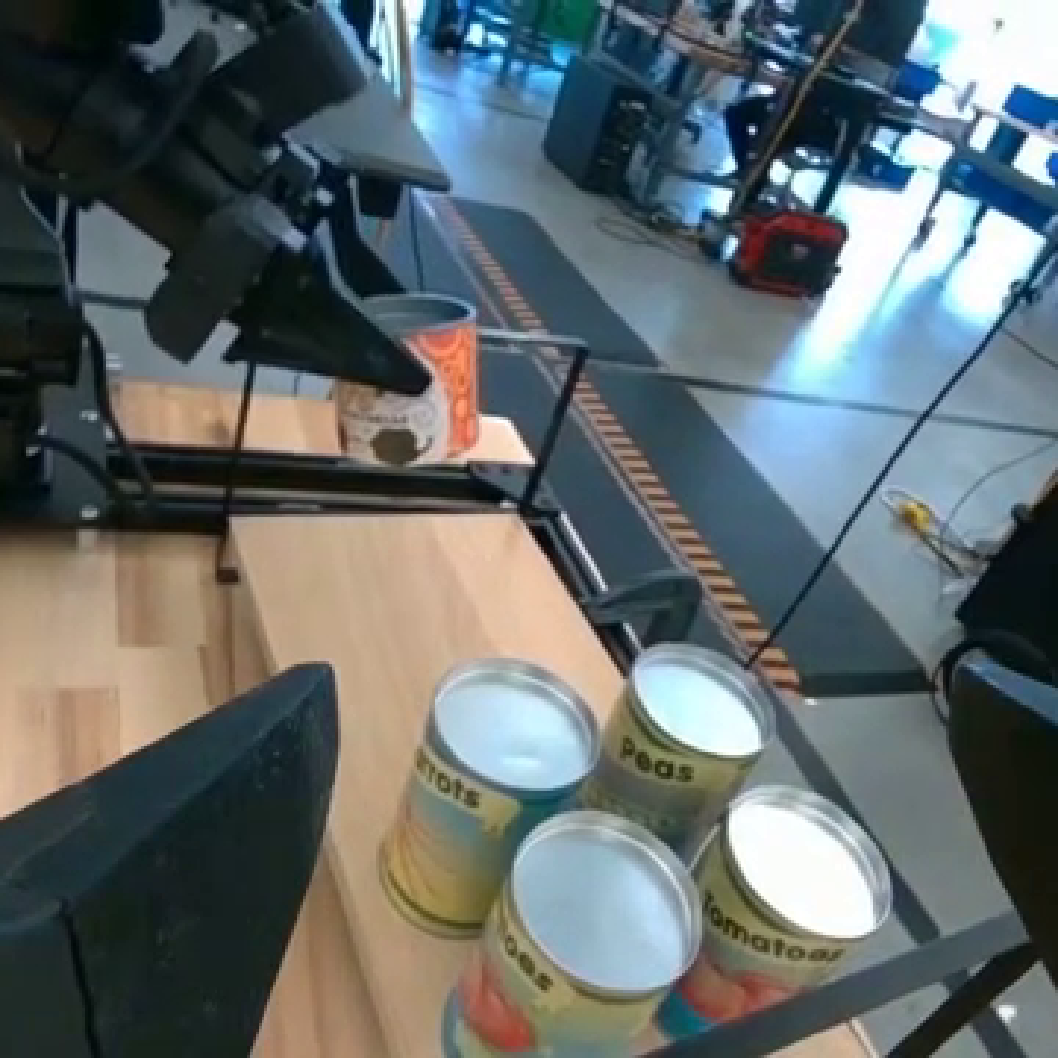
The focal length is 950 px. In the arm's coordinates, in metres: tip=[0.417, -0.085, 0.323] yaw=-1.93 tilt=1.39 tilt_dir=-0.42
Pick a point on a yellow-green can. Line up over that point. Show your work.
Yellow-green can: pixel (689, 721)
Where the gripper would land: below the picture
Error right in the picture ≈ 0.105 m
Error up in the picture ≈ 0.224 m
Picture right, in the arm's axes = (cos(yaw), sin(yaw)) = (cos(-1.93), sin(-1.93)) = (-0.352, -0.936)
Picture up, in the arm's axes = (-sin(yaw), cos(yaw)) = (0.936, -0.352)
Move = error right · picture right + error up · picture up = 0.105 · (-0.352, -0.936) + 0.224 · (0.936, -0.352) = (0.173, -0.177) m
New position = tip + move = (0.417, -0.085) + (0.173, -0.177) = (0.590, -0.262) m
Length of the move = √(0.173² + (-0.177)²) = 0.248 m
Lined up before moving (within 0.02 m)? 0.248 ≥ 0.02, so no
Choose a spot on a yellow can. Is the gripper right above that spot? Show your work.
Yellow can: pixel (789, 868)
Where the gripper would land: below the picture
Error right in the picture ≈ 0.139 m
Error up in the picture ≈ 0.158 m
Picture right, in the arm's axes = (cos(yaw), sin(yaw)) = (cos(-1.93), sin(-1.93)) = (-0.352, -0.936)
Picture up, in the arm's axes = (-sin(yaw), cos(yaw)) = (0.936, -0.352)
Move = error right · picture right + error up · picture up = 0.139 · (-0.352, -0.936) + 0.158 · (0.936, -0.352) = (0.099, -0.186) m
New position = tip + move = (0.417, -0.085) + (0.099, -0.186) = (0.516, -0.271) m
Length of the move = √(0.099² + (-0.186)²) = 0.211 m
Lined up (within 0.02 m)? 0.211 ≥ 0.02, so no
